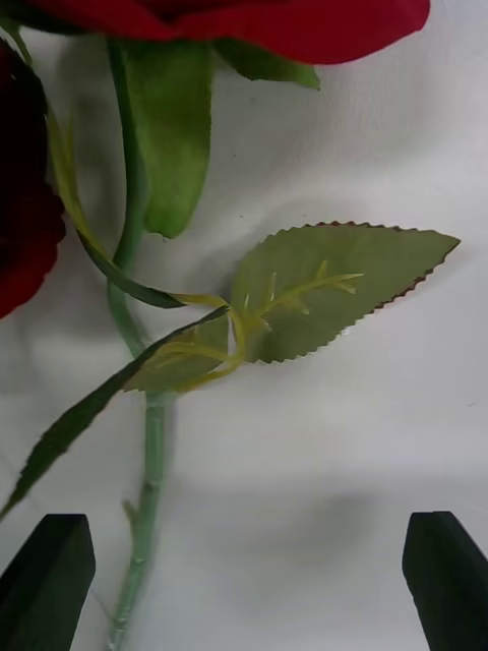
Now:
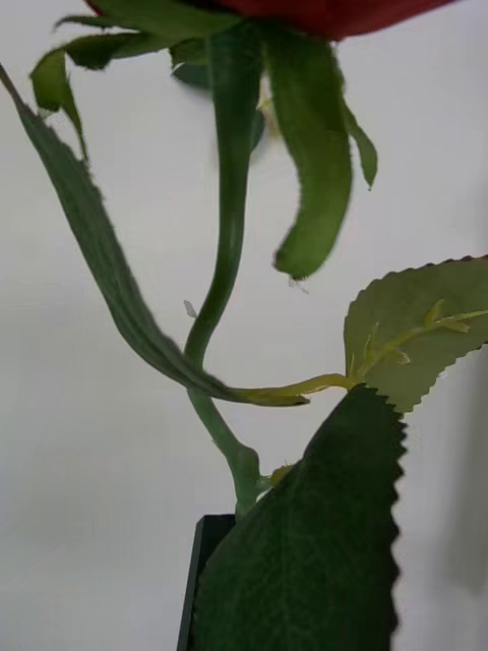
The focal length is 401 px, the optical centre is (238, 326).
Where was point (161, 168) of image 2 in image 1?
out of view
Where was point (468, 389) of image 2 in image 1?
out of view
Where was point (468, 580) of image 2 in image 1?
out of view
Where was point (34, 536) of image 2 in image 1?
[204, 625]
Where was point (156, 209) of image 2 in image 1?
out of view
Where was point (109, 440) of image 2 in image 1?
[325, 366]
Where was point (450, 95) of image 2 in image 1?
out of view
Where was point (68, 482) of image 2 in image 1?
[243, 503]
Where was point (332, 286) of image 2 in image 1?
out of view
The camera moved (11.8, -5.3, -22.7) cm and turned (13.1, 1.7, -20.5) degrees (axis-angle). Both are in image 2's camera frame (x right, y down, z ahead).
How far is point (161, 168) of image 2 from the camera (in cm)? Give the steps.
Match in image 1: out of view, so can't triangulate
Estimated depth ≈ 30.8 cm
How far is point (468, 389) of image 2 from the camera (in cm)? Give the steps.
Match in image 1: out of view, so can't triangulate
Estimated depth ≈ 28.6 cm
